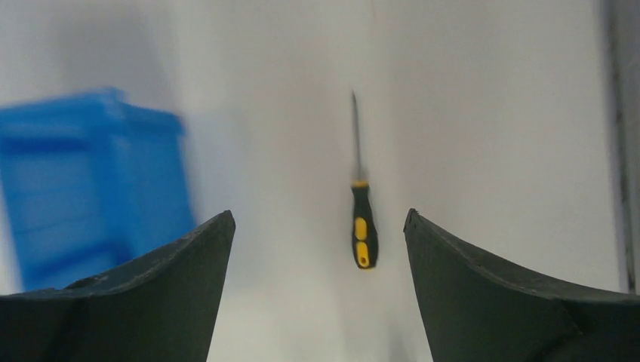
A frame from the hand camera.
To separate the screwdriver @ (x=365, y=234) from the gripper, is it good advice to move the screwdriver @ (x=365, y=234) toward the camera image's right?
Yes.
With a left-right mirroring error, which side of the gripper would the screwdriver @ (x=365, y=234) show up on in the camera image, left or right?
Left.
